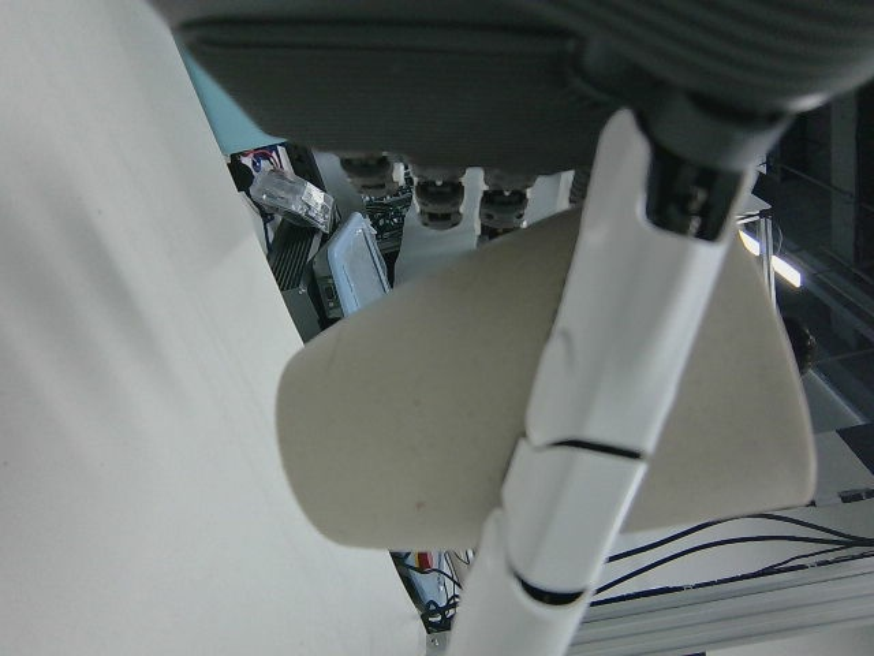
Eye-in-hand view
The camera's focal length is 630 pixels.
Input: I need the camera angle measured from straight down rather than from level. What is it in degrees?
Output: 81
